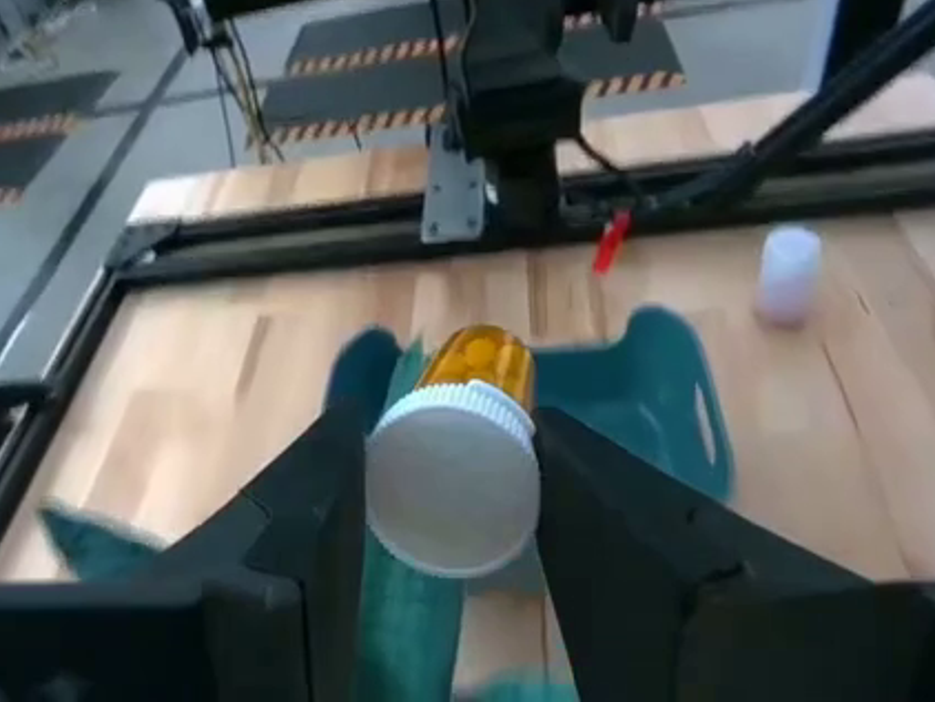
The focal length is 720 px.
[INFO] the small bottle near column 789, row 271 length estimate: 7 cm.
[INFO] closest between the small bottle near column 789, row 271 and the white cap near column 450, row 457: The white cap.
